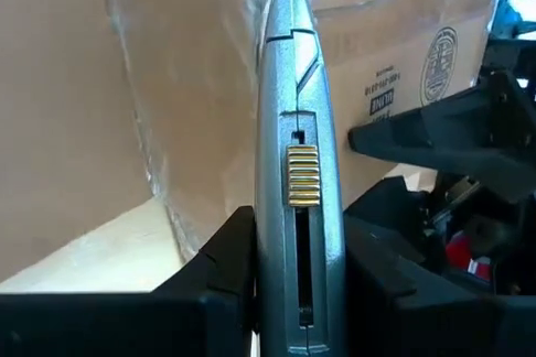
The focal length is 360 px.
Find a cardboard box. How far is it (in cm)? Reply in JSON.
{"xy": [403, 58], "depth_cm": 20.4}
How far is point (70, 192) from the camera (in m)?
0.185
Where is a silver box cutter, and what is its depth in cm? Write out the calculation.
Position in the image: (298, 191)
Endpoints: (256, 171), (337, 169)
Size in the image = sqrt((337 - 256)^2 + (171 - 169)^2) = 81 px
Physical size: about 1.8 cm
Distance from the camera = focal length * physical size / size in the image = 360 * 1.8 / 81 = 8.0 cm
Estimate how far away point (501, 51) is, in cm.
52.8
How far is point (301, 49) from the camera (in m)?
0.086
